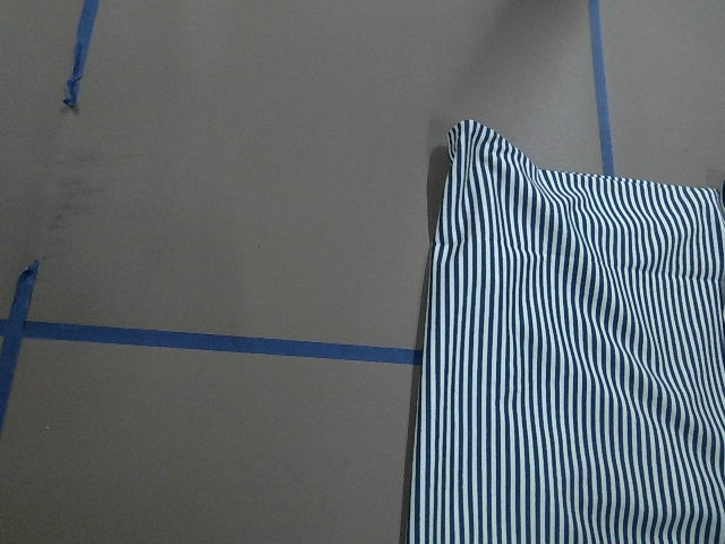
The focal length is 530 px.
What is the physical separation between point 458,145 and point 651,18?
0.246m

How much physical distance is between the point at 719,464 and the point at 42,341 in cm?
44.4

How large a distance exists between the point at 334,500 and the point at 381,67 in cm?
30.8

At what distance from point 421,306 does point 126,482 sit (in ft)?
0.682

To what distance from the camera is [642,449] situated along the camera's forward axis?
1.153ft

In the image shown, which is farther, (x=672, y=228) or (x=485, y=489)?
(x=672, y=228)

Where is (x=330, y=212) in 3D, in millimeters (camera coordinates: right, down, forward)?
(-23, -43, 364)

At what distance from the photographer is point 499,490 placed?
0.331 m

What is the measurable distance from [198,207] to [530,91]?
274mm

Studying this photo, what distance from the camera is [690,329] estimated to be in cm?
38.5

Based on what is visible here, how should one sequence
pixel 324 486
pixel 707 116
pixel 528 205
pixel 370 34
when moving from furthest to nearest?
pixel 707 116, pixel 370 34, pixel 528 205, pixel 324 486

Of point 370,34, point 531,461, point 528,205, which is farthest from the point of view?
point 370,34

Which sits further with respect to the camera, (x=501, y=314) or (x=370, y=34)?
(x=370, y=34)

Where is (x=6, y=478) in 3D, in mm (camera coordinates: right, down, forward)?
(-197, 113, 289)

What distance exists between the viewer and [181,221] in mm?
344

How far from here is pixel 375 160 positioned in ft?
1.252

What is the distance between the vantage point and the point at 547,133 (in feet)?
1.361

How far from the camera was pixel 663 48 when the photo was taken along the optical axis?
45.7 cm

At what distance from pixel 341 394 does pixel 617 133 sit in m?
0.305

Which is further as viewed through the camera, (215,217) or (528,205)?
(528,205)

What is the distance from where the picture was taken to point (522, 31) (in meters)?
0.436

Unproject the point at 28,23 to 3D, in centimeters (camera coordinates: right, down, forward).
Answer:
(-23.2, -17.5, 36.3)

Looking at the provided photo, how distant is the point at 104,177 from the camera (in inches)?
13.53
